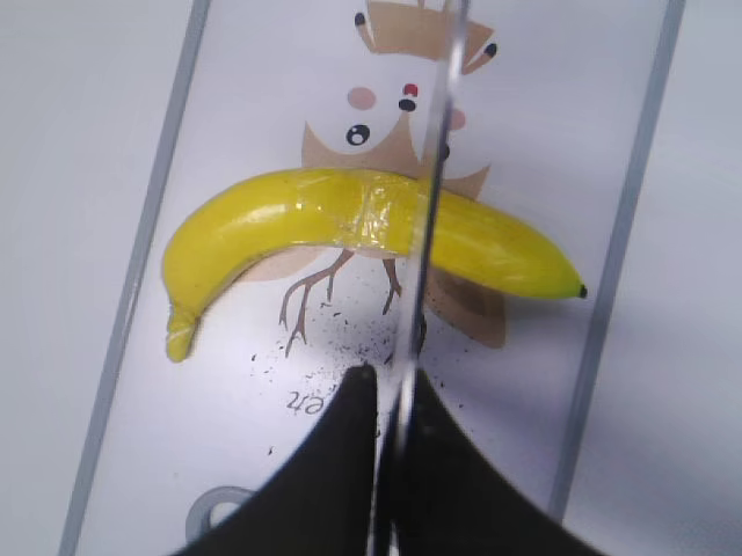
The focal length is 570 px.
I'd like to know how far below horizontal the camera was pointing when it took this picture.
86°
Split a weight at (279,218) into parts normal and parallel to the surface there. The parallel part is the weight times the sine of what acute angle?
13°
